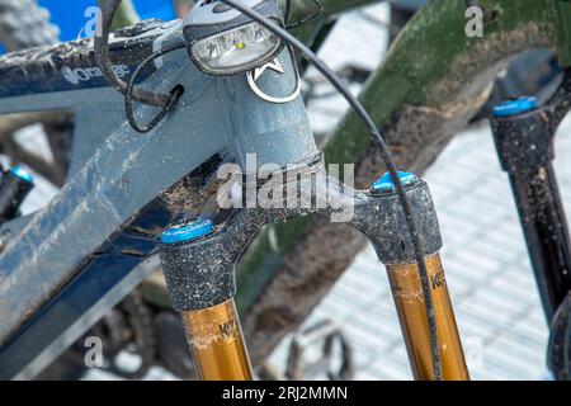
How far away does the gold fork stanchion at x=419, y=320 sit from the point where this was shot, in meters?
1.162 meters or so.

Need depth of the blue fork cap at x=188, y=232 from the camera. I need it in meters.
1.152 meters or so.

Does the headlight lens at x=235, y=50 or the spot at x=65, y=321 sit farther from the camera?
Probably the spot at x=65, y=321.

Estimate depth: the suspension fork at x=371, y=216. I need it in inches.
Estimated at 45.4 inches.

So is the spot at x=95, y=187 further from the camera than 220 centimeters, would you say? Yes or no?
No.

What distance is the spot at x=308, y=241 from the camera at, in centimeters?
It's roughly 157.2 centimeters from the lens.

